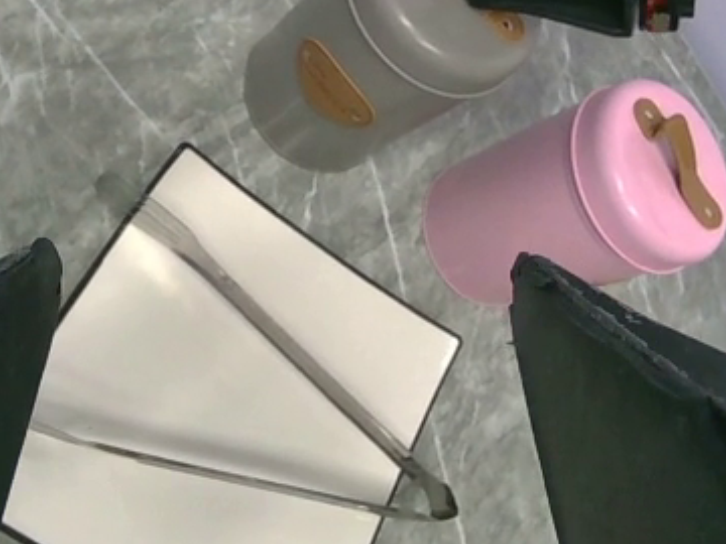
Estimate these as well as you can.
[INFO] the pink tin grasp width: 3.9 inches
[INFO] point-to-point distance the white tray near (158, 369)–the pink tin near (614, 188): 10.1 inches
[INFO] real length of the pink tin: 7.4 inches
